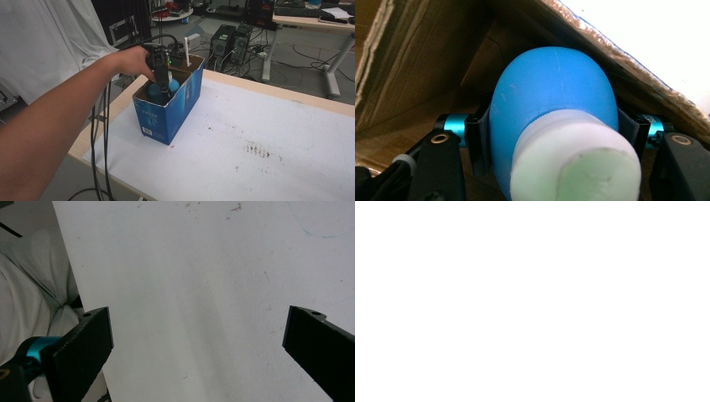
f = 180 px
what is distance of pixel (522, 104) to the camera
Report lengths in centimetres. From where the picture was taken, pixel (522, 104) is about 7.9cm away.
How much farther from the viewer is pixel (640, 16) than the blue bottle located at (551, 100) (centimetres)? Relative to the blue bottle located at (551, 100), pixel (640, 16) is further back by 14.0cm.
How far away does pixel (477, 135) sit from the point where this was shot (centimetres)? Pixel (477, 135) is at a depth of 8.1cm.
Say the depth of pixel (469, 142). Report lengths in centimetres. Pixel (469, 142) is at a depth of 8.2cm.
